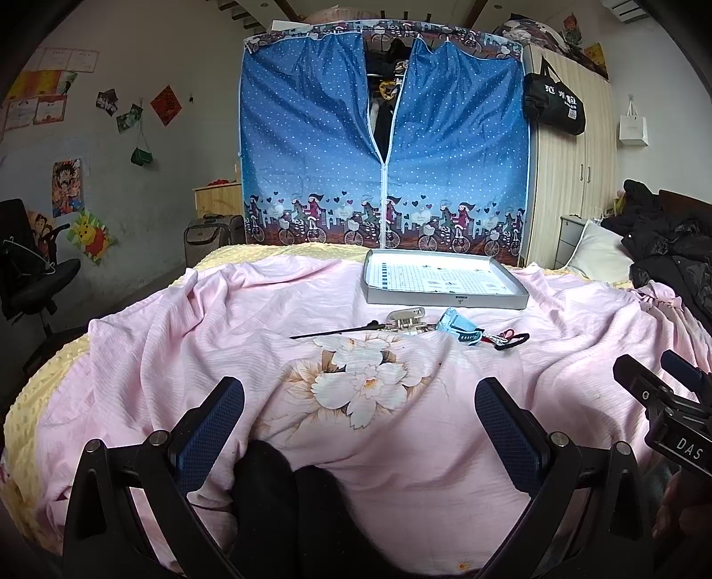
From the camera's point of view, which is nearer: pixel <459, 437> or pixel <437, 490>? pixel <437, 490>
Who's closer to the camera, pixel <170, 184> or pixel <246, 266>? pixel <246, 266>
Camera-to-pixel <164, 167> range? (Unit: m) roughly 1.77 m
